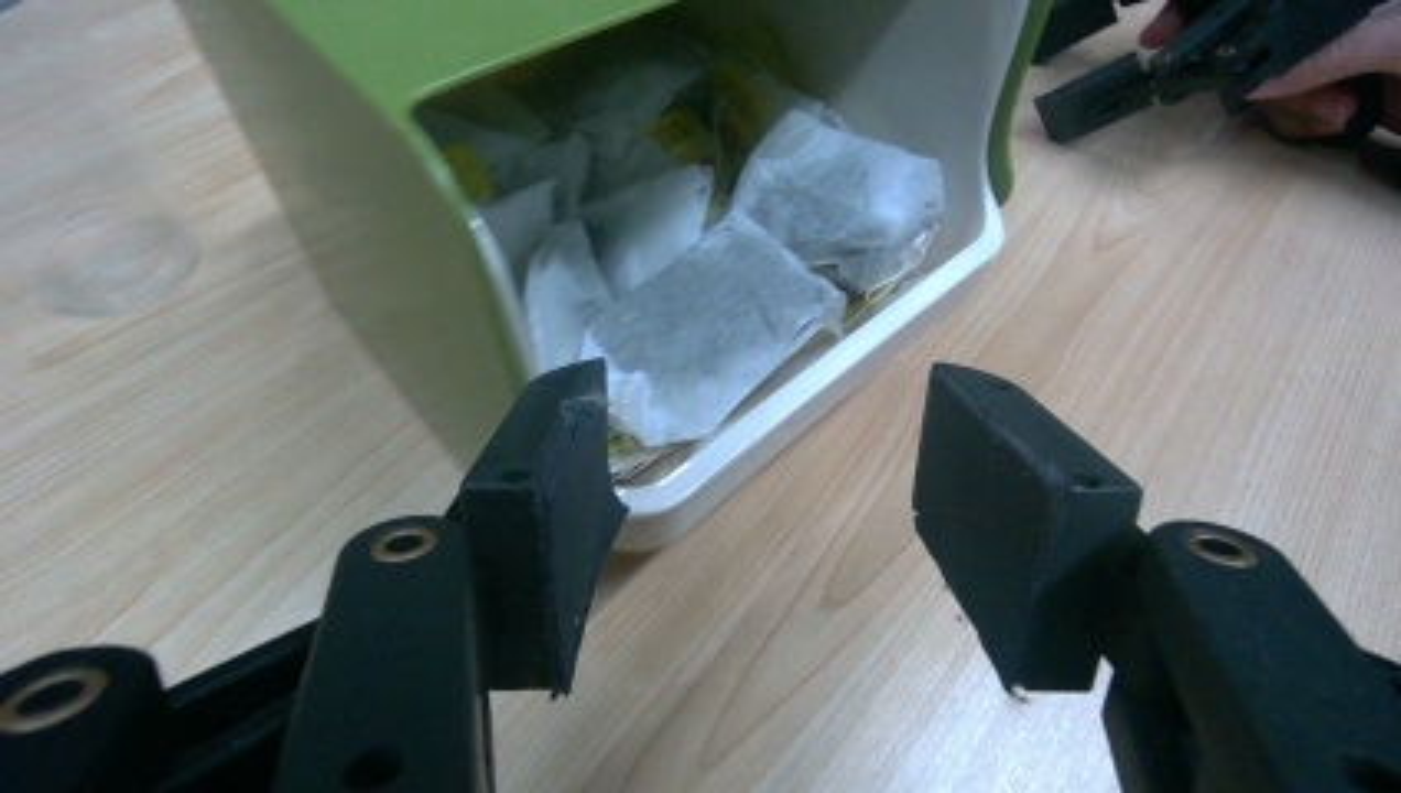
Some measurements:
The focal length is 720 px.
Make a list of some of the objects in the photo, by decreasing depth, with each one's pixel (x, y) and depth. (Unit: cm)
1. clear plastic cup: [90, 219]; 20.4 cm
2. white tea bag: [619, 104]; 19.9 cm
3. white tea bag: [639, 229]; 18.2 cm
4. white tea bag: [844, 199]; 18.1 cm
5. white tea bag: [517, 223]; 16.4 cm
6. white tea bag: [682, 348]; 15.7 cm
7. white tea bag: [563, 289]; 15.0 cm
8. green and white box: [332, 100]; 10.3 cm

